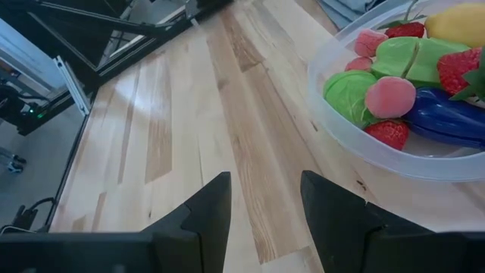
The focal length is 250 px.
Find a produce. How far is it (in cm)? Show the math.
Location: (391, 94)
Endpoints: (390, 76), (390, 117)
Apparent span = 117 - 76 = 41 px
Physical span ≈ 2.9 cm
Depth = focal length * physical span / apparent span = 250 * 2.9 / 41 = 17.7 cm
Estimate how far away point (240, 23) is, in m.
0.475
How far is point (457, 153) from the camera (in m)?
0.177
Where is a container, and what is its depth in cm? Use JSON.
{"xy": [430, 160], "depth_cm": 14.0}
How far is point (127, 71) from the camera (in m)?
0.612
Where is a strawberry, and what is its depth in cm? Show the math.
Location: (389, 131)
Endpoints: (374, 123), (406, 139)
Apparent span = sqrt((406 - 374)^2 + (139 - 123)^2) = 36 px
Physical span ≈ 2.5 cm
Depth = focal length * physical span / apparent span = 250 * 2.5 / 36 = 17.4 cm
